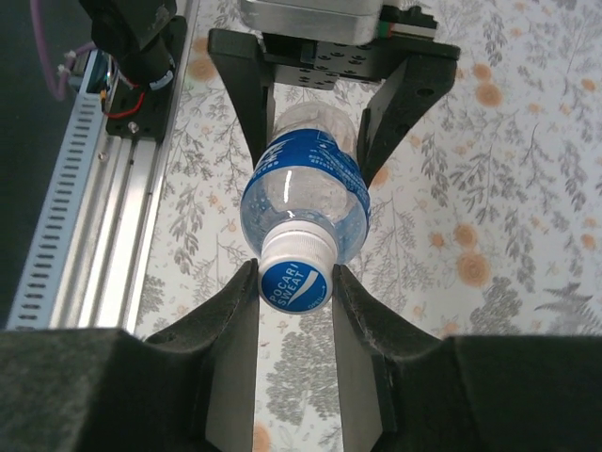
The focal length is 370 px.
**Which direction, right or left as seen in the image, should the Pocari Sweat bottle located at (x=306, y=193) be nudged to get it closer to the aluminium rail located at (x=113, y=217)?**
left

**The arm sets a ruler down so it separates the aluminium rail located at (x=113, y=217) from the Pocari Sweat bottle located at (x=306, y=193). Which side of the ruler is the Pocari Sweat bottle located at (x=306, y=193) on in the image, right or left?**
right

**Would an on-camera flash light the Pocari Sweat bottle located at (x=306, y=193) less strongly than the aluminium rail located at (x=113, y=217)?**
no

